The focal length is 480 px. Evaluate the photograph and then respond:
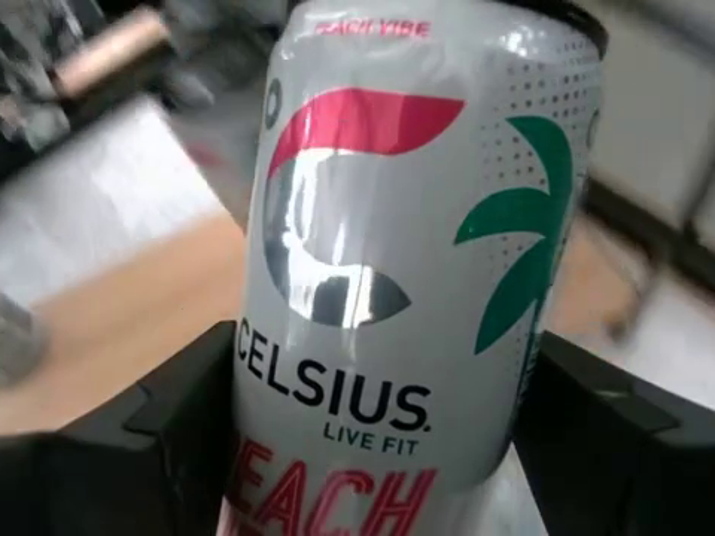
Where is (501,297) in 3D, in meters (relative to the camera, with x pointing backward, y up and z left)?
(-0.078, -0.005, -0.023)

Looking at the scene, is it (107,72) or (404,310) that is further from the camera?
(107,72)

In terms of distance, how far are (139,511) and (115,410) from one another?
1.5 cm

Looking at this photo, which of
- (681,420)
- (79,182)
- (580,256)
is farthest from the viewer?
(79,182)

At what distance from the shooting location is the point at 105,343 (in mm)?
320

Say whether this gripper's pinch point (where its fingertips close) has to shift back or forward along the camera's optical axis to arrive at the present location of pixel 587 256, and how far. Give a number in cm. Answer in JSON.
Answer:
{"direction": "forward", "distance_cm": 16.3}

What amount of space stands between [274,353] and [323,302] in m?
0.01

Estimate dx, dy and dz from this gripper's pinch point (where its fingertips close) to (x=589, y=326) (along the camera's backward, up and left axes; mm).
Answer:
(-144, -12, -115)

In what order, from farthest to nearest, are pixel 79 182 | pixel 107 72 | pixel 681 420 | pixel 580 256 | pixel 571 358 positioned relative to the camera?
1. pixel 107 72
2. pixel 79 182
3. pixel 580 256
4. pixel 571 358
5. pixel 681 420

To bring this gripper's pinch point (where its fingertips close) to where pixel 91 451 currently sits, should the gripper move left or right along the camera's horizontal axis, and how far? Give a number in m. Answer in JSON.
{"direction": "left", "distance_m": 0.029}

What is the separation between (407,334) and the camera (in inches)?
3.06

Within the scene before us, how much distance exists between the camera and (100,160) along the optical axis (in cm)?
50.9

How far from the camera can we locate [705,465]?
0.185 ft

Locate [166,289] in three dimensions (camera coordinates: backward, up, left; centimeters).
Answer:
(-33.1, -1.5, 13.5)

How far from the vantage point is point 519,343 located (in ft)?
0.27

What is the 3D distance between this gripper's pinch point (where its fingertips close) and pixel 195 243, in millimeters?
269

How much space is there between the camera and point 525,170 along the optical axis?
0.07 metres

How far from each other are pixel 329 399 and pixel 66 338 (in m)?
0.32

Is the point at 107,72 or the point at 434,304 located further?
the point at 107,72

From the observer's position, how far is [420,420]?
3.17 inches

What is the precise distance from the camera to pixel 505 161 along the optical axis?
74 millimetres

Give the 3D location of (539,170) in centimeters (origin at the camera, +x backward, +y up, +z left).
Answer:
(-7.5, 1.5, -2.8)

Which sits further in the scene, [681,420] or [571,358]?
[571,358]

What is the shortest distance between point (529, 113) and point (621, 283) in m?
0.22

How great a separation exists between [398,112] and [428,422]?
50 millimetres

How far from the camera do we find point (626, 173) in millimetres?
355

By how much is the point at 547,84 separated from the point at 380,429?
0.06m
